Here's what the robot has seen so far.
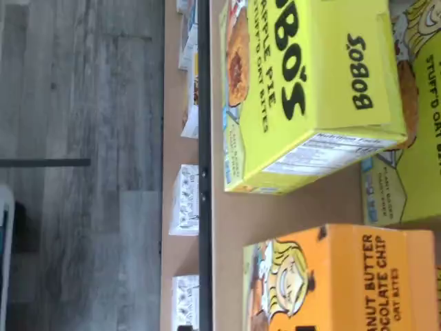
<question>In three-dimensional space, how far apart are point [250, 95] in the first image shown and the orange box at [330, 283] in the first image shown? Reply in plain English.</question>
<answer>Just about 13.4 cm.</answer>
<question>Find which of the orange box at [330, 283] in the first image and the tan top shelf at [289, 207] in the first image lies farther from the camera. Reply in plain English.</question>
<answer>The tan top shelf is deeper.</answer>
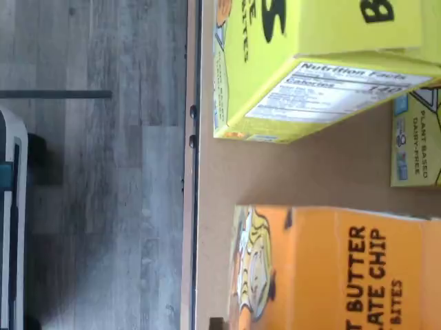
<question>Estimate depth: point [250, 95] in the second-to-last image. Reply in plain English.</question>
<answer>26.0 cm, roughly.</answer>
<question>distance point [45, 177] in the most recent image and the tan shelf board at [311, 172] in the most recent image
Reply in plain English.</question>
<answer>80.8 cm or so.</answer>
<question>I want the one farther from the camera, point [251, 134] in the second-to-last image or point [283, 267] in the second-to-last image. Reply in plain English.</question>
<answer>I'd go with point [251, 134] in the second-to-last image.</answer>
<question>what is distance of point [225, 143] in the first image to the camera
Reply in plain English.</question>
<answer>It's roughly 31.6 cm from the lens.</answer>
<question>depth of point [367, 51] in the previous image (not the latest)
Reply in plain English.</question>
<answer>Approximately 19.4 cm.</answer>
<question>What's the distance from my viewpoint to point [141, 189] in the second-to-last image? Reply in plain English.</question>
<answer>Point [141, 189] in the second-to-last image sits about 102.3 cm away.</answer>
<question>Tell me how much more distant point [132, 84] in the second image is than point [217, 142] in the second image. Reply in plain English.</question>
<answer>71.4 cm.</answer>
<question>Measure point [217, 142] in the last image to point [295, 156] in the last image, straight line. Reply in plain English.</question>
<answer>~5.0 cm</answer>
